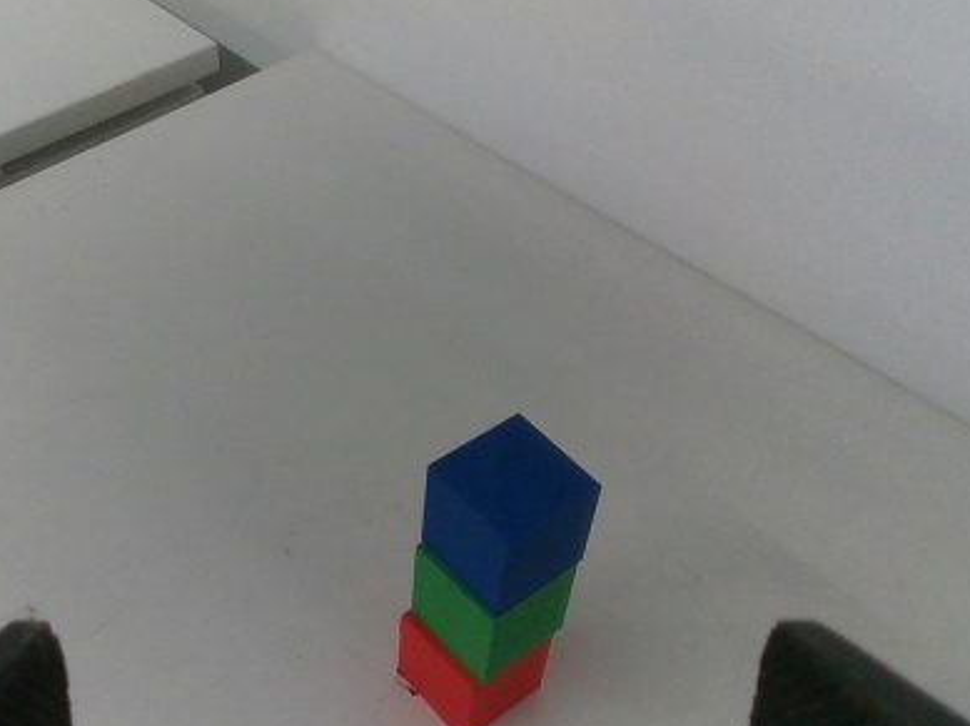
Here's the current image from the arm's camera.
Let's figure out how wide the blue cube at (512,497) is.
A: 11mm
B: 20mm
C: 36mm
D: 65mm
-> D
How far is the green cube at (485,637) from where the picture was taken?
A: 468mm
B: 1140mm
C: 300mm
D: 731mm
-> A
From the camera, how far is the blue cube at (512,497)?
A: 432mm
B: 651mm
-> A
